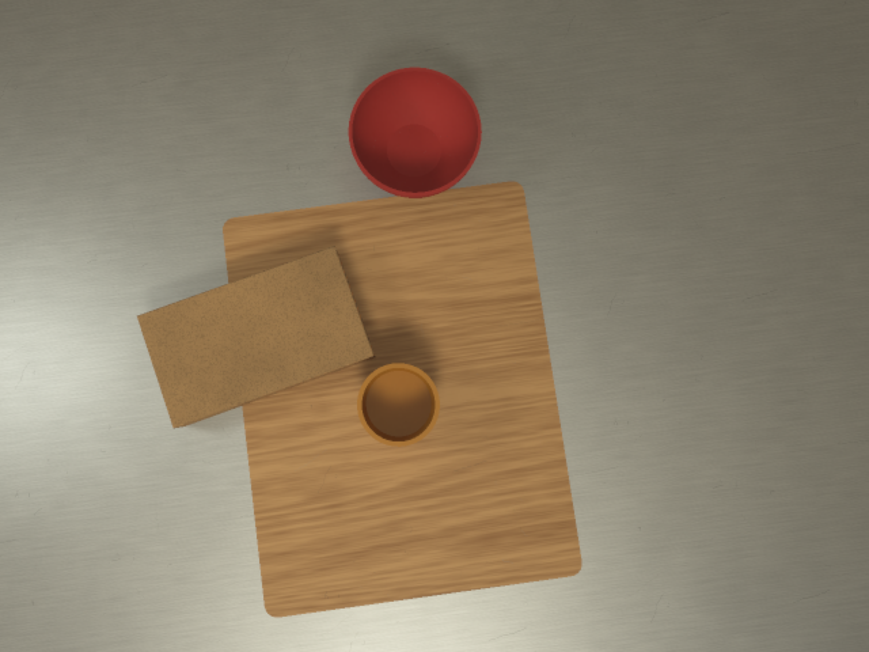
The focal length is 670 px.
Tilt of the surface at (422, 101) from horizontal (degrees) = 50
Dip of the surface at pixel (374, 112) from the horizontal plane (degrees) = 57
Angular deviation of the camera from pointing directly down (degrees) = 6
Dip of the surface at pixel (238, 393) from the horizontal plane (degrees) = 0
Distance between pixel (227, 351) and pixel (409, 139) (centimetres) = 23.0
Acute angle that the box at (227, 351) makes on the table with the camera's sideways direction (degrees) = 20
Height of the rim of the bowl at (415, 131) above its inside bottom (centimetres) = 4.2
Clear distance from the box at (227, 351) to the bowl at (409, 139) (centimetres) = 5.7
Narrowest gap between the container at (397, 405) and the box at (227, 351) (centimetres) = 1.1
